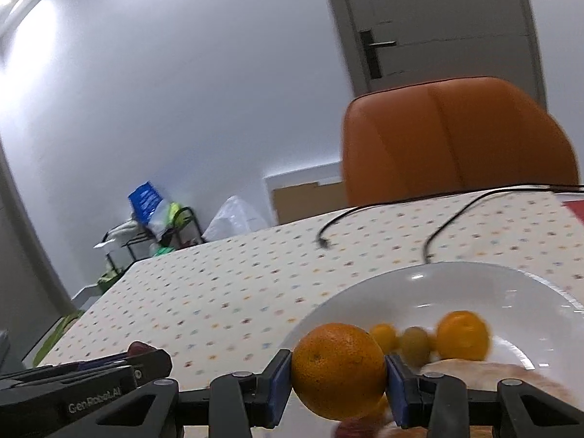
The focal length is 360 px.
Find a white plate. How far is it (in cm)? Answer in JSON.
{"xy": [542, 329], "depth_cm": 21.4}
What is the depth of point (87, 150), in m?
1.750
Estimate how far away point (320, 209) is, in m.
1.708
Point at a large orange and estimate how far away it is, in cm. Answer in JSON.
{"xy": [339, 372], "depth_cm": 12.1}
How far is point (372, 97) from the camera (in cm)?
59.0
